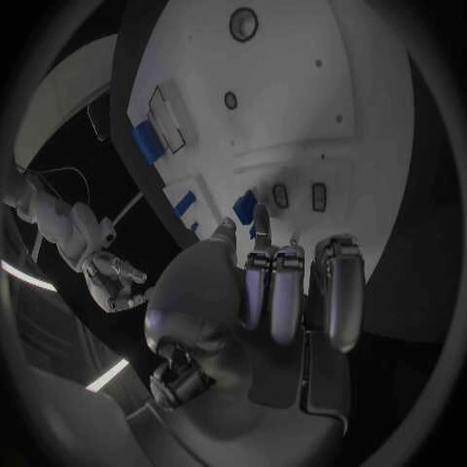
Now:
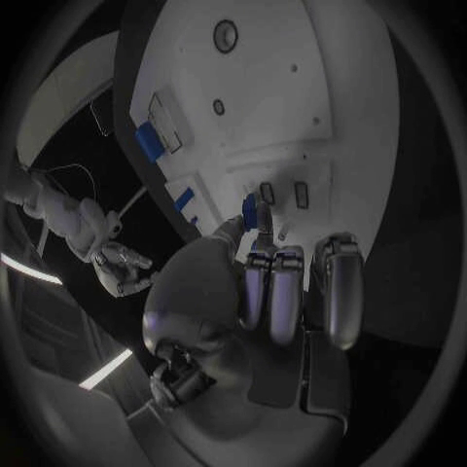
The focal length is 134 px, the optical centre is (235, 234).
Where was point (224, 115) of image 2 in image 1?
[236, 109]
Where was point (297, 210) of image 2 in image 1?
[312, 213]
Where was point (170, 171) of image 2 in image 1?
[170, 174]
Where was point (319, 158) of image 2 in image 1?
[338, 158]
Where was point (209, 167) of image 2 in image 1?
[214, 169]
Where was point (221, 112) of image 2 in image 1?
[233, 106]
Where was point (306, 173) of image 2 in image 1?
[325, 174]
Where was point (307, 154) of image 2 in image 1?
[326, 154]
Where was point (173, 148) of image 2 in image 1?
[175, 148]
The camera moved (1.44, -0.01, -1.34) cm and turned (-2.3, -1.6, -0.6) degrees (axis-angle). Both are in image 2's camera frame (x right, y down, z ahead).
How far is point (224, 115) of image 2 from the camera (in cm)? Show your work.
Same point in image 1: (236, 109)
Lens distortion: too large to triangulate
Estimated depth ≈ 10.3 cm
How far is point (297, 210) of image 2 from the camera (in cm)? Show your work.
Same point in image 1: (312, 213)
Lens distortion: too large to triangulate
Estimated depth ≈ 12.4 cm
